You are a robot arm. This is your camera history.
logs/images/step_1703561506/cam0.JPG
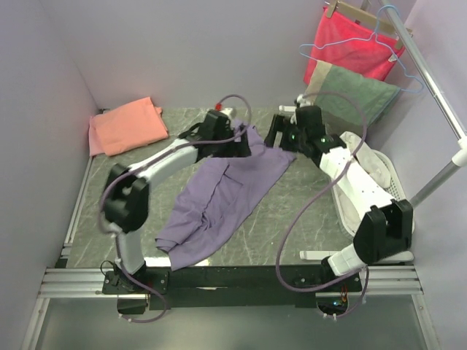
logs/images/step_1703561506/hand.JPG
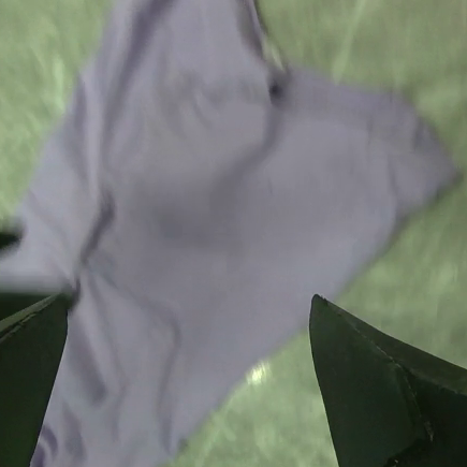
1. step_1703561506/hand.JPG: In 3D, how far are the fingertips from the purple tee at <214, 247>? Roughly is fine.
It's 204 millimeters.
